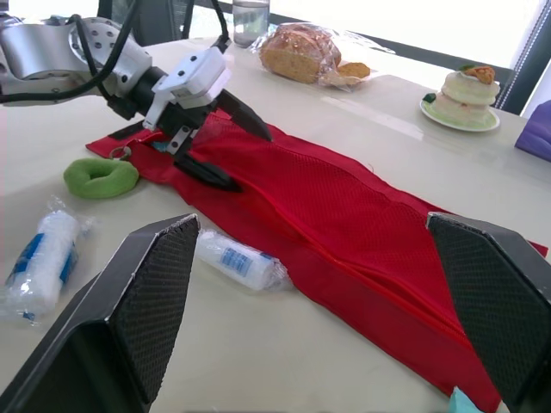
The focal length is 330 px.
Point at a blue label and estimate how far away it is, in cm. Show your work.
Location: (234, 260)
Edges: (222, 254), (248, 268)
Span in pixels = √((248 − 222)² + (268 − 254)²) = 30 px
Physical span ≈ 2.4 cm
Distance = focal length × physical span ÷ span in pixels = 330 × 2.4 ÷ 30 = 26.4 cm
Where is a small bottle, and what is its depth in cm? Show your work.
Location: (251, 13)
Edges: (234, 24), (268, 24)
Span in pixels = 268 − 234 = 34 px
Physical span ≈ 7.4 cm
Distance = focal length × physical span ÷ span in pixels = 330 × 7.4 ÷ 34 = 71.8 cm
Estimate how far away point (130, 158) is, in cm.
39.1
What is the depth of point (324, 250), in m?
0.290
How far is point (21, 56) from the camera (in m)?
0.263
